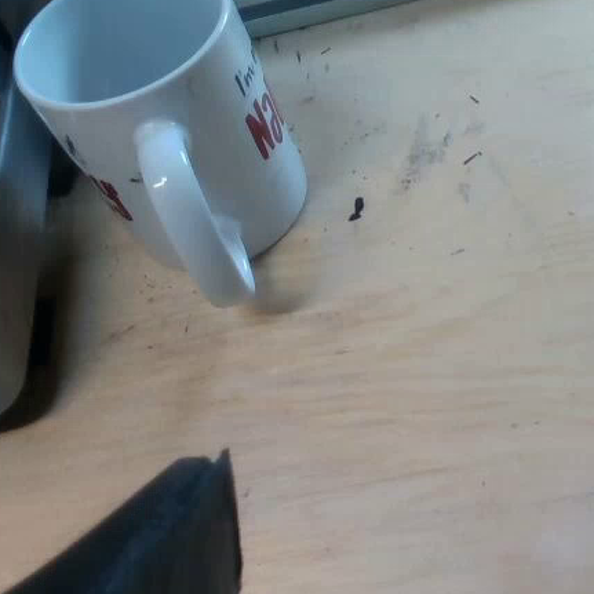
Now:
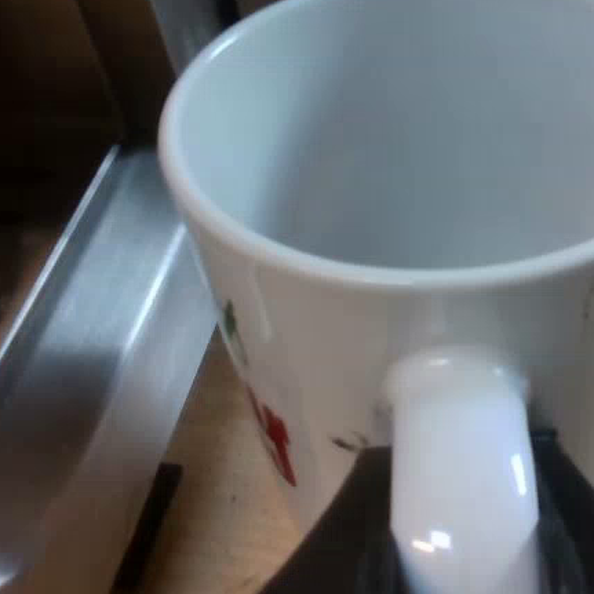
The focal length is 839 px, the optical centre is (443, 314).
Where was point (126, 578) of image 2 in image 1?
[42, 356]
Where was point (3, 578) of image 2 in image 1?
out of view
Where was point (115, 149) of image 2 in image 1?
out of view
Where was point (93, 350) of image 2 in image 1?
out of view
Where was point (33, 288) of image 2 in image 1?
out of view
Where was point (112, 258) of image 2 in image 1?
out of view
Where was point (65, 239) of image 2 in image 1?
out of view
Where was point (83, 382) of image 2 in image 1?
out of view
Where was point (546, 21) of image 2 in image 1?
out of view
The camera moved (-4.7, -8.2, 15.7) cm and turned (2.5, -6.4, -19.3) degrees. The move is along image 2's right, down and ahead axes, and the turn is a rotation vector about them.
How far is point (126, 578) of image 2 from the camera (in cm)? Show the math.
Match in image 1: (42, 356)
Lens distortion: small
With the camera's turn undone = (42, 356) rotated by (-2.5, 6.4, 19.3) degrees = (152, 276)
Shift in y = 276 - 578 = -302 px
Pixels from centre = 276 - 314 = -38 px
Depth = (focal length * move down - pixels from centre * move ahead) / shift = (839 * (-8.2) - (-38) * 15.7) / (-302) = (-6879.8 - (-596.6)) / (-302) = -6283.2 / (-302) = 20.8 cm
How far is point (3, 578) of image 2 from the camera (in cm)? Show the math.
Match in image 1: out of view, so can't triangulate
Depth by eye ~ 16.0 cm
